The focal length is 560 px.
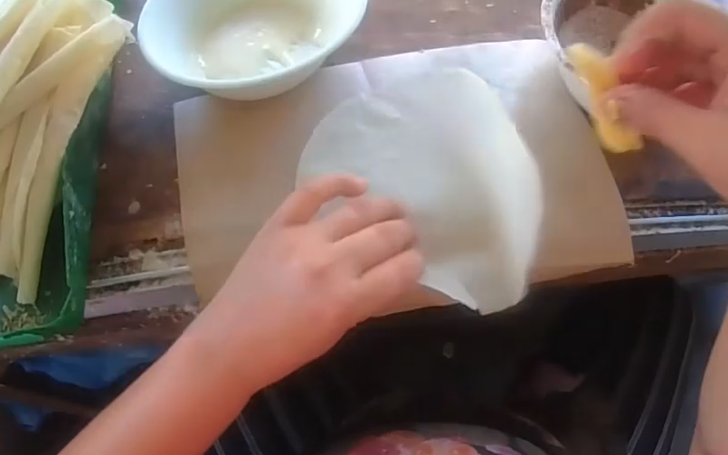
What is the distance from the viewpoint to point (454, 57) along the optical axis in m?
0.413

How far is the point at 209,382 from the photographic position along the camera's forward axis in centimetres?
28.6

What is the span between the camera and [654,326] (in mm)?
575

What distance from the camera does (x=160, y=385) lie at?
0.287 m

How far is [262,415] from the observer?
0.501 m

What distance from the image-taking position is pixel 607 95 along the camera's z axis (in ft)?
0.753

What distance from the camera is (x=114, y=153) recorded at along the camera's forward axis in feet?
1.242

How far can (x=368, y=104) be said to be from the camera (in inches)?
15.40

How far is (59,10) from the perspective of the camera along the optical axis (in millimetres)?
317

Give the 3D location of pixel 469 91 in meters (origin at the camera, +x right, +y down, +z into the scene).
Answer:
(0.067, -0.091, 0.355)
